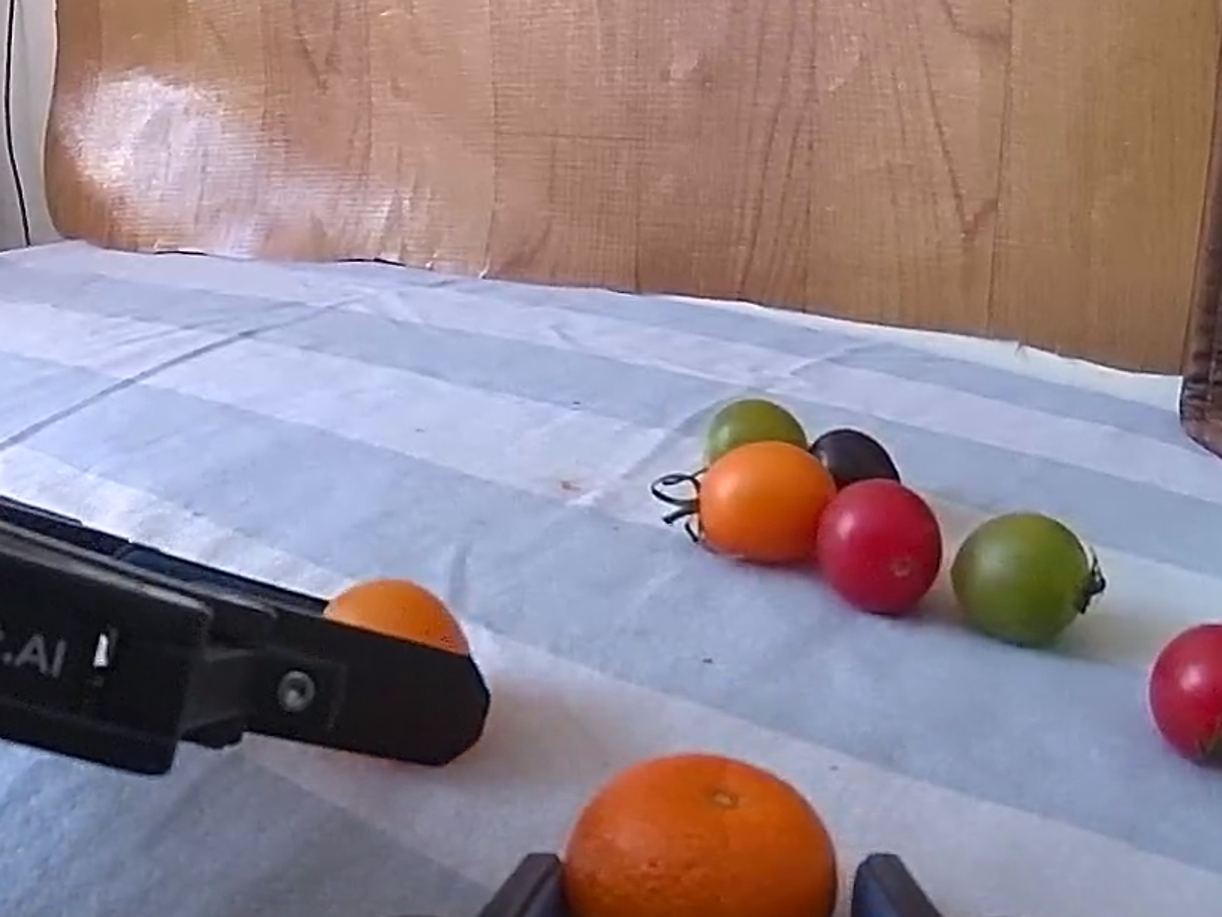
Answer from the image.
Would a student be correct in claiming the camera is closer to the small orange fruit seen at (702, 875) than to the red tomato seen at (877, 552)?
Yes.

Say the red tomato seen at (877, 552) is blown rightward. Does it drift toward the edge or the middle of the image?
The edge.

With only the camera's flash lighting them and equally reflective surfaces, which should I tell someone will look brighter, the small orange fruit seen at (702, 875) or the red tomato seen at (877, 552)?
The small orange fruit.

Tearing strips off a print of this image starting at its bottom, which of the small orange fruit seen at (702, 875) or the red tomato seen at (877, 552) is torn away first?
The small orange fruit.

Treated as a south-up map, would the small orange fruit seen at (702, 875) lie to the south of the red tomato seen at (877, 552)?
No.

